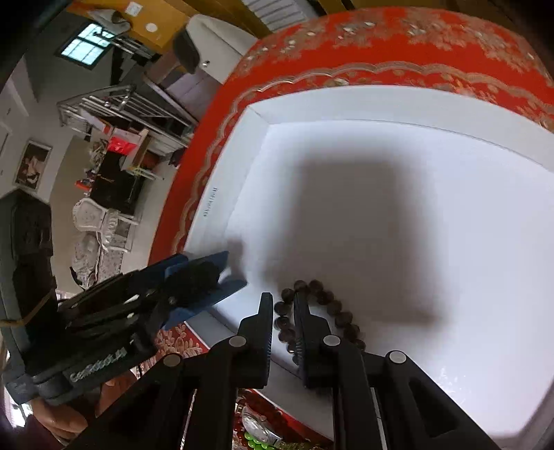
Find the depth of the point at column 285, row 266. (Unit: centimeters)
14.6
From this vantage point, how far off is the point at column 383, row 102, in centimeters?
10.8
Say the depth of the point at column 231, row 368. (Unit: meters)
0.067
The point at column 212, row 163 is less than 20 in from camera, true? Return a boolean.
true
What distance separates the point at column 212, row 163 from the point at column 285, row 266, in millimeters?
171
